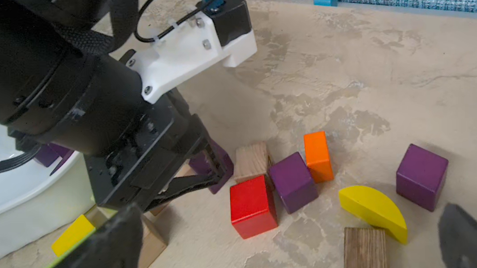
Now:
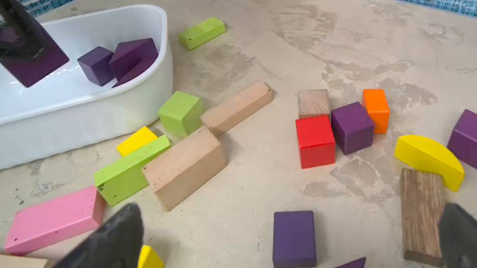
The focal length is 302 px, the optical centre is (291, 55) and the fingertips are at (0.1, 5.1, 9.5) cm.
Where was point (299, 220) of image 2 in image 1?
out of view
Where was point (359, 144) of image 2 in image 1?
[302, 200]
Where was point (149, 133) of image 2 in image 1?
[85, 222]
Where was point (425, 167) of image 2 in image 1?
[369, 221]
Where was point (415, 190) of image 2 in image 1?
[357, 256]
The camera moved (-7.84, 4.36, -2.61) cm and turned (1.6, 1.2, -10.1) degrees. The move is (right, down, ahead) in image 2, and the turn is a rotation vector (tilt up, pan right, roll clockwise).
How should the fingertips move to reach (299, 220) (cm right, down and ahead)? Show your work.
In image 1: out of view, so can't triangulate
Depth by eye ~ 22.0 cm
Right of the camera ~ 0.5 cm
Down from the camera ~ 11.3 cm
From the fingertips = (right, down, depth) - fingertips = (0.5, 11.3, 22.0) - (0.1, 5.1, 9.5) = (0.4, 6.2, 12.5) cm
Between the fingers? no
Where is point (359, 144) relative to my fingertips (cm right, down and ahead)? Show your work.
In image 1: (302, 200)
Lens distortion: small
Corrected for the turn = (302, 200) rotated by (-1.6, -1.2, 10.1) degrees = (269, 210)
Disparity in x = 269 - 359 = -90 px
Pixels from centre = 269 - 291 = -22 px
Depth = (focal length * move right - pixels from centre * move ahead) / disparity = (302 * (-7.84) - (-22) * (-2.61)) / (-90) = (-2367.68 - 57.42) / (-90) = -2425.1 / (-90) = 26.9 cm
Right of the camera ~ 6.0 cm
Down from the camera ~ 7.4 cm
From the fingertips = (right, down, depth) - fingertips = (6.0, 7.4, 26.9) - (0.1, 5.1, 9.5) = (5.9, 2.3, 17.4) cm
Between the fingers? no
